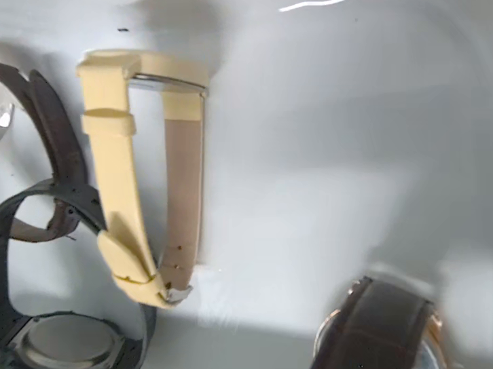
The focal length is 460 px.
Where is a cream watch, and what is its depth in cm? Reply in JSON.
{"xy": [155, 283], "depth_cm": 14.3}
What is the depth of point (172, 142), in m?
0.16
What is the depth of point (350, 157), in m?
0.14
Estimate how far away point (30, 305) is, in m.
0.22
